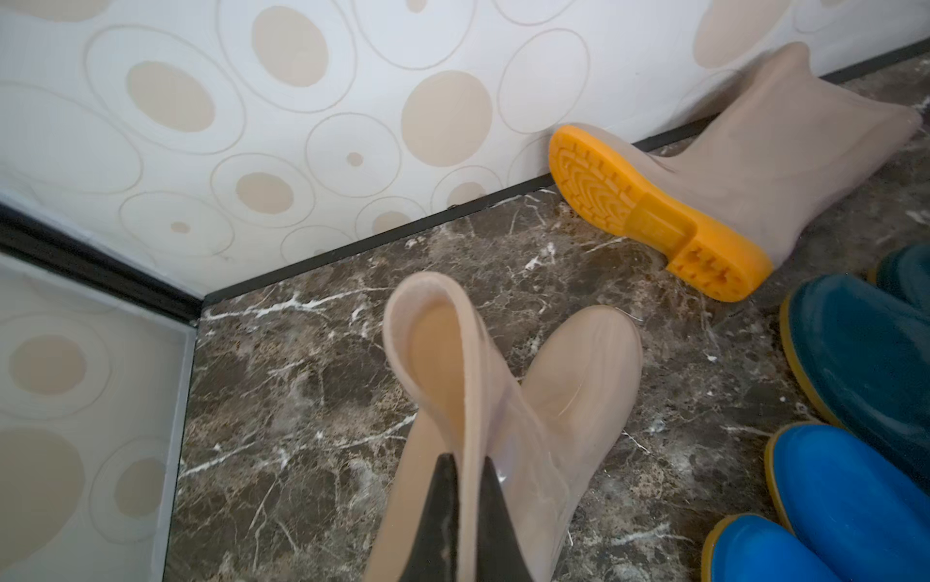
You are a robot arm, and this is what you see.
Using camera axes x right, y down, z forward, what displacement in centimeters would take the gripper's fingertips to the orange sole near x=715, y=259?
22.4, -7.6, 19.2
